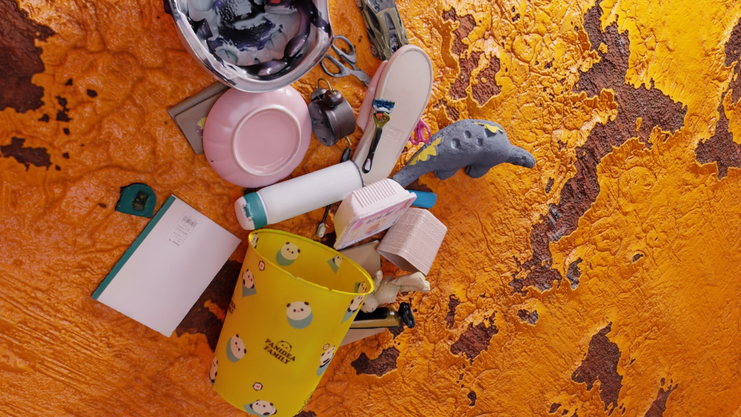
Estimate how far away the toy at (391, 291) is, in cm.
105.3
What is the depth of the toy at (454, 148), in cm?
108.7
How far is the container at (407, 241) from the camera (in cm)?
107.0
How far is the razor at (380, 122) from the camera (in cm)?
96.0
